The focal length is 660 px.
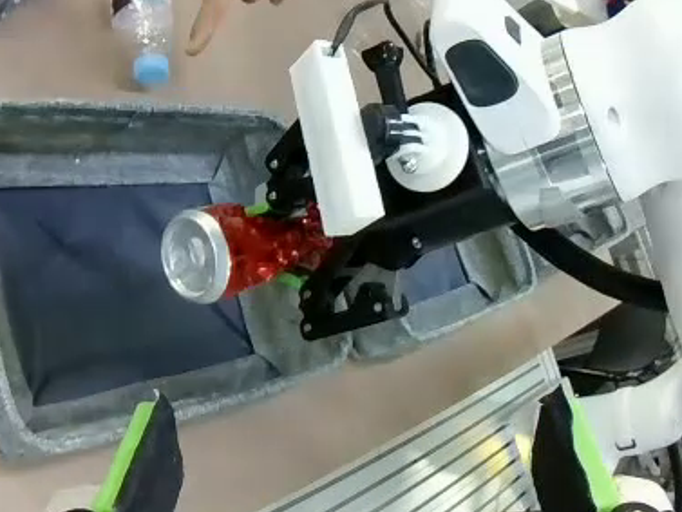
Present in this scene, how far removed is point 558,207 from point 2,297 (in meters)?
0.364

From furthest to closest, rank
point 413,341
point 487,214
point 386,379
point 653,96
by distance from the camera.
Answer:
1. point 386,379
2. point 413,341
3. point 487,214
4. point 653,96

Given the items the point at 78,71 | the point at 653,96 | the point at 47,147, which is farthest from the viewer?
the point at 78,71

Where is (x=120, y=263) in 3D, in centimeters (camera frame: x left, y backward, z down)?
(17.3, -49.5, 0.6)

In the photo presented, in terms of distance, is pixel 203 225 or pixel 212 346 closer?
pixel 203 225

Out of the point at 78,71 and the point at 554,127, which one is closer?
the point at 554,127

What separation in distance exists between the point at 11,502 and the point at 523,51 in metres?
0.410

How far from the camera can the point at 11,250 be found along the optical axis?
0.433m

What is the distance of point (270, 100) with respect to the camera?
0.678 metres

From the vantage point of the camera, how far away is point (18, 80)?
48.0 cm

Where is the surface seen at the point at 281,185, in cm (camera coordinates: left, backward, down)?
(3.5, -38.0, -4.1)

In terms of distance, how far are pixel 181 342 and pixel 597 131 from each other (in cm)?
36.3

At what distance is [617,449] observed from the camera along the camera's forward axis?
38.49 inches

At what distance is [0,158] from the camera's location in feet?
1.426

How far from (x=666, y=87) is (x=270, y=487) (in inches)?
17.25

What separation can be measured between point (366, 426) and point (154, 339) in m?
0.241

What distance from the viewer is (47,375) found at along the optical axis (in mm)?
426

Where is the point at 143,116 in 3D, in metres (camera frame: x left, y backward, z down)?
(0.145, -0.462, -0.102)

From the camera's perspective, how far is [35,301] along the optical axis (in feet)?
1.429

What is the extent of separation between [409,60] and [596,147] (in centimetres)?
66.6

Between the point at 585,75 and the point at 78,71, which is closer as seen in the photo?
the point at 585,75

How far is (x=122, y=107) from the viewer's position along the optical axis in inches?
17.23

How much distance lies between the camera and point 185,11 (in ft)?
2.072
